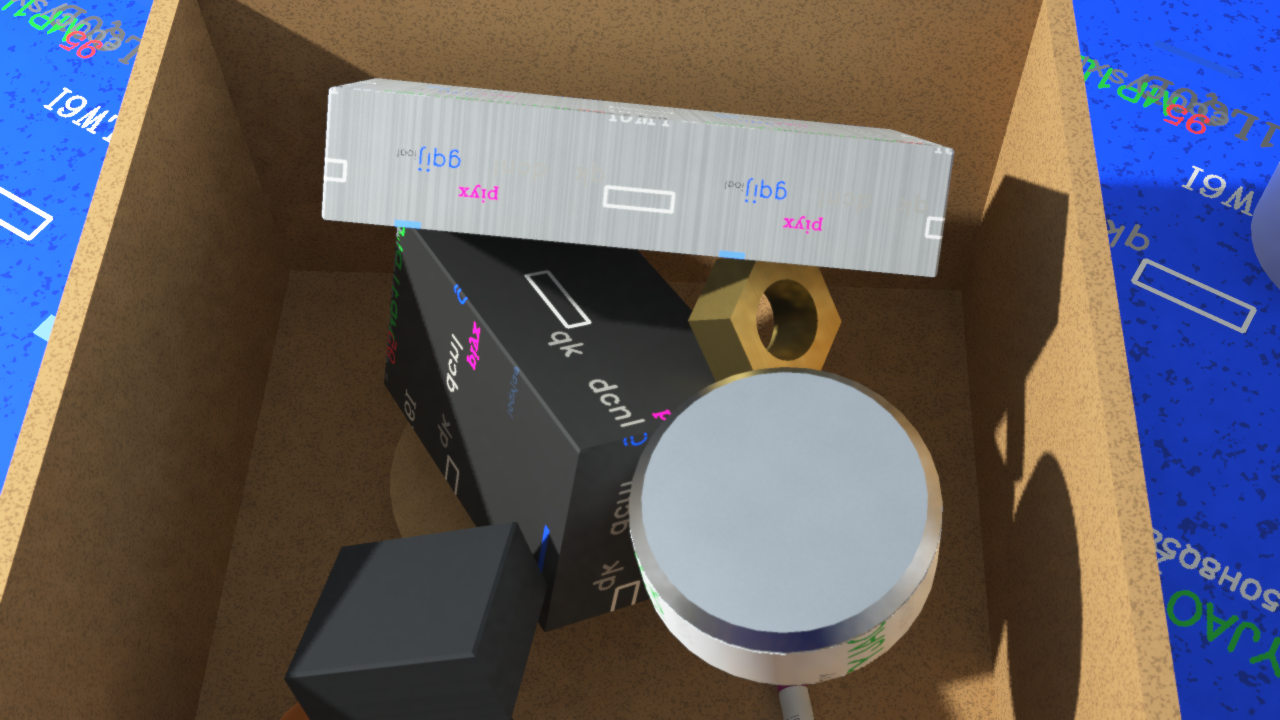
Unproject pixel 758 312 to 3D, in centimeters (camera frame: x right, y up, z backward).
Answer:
(4.9, 2.0, -63.2)

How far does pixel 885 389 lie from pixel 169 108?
0.292 metres

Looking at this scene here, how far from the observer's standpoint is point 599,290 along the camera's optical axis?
49.6cm

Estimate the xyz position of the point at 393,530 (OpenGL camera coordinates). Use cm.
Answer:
(-9.4, -6.5, -57.9)

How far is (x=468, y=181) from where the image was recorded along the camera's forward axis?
431 millimetres

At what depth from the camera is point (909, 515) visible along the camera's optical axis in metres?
0.403

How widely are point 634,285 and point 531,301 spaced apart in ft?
0.122

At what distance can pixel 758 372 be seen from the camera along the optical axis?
1.418ft

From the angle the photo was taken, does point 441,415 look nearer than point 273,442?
Yes

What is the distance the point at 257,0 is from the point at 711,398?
21.8cm

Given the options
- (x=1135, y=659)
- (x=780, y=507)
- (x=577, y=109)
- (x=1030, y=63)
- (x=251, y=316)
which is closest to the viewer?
(x=1135, y=659)

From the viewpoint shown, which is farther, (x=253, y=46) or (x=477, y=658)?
(x=253, y=46)

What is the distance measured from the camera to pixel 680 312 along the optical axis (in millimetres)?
494

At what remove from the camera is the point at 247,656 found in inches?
21.73

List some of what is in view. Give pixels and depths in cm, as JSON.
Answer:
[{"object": "block", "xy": [422, 629], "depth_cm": 42.6}]

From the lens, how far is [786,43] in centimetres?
52.1

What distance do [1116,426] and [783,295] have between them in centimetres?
11.2

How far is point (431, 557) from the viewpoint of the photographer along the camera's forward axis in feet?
1.481
